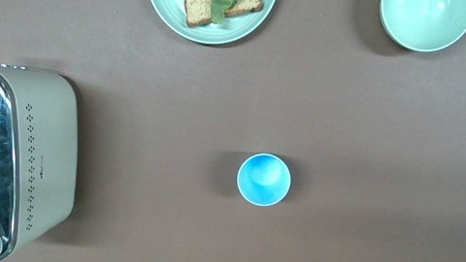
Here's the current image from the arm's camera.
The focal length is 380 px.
Input: Reading this photo left to right like a line of text, which comes first, the sky-blue cup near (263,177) or the toaster?
[1] the toaster
[2] the sky-blue cup
Output: 1
Input: Suppose this picture is shown in an ordinary, unmirrored preview. Does the toaster appear on the right or left side of the sky-blue cup?
[1] left
[2] right
Output: 1
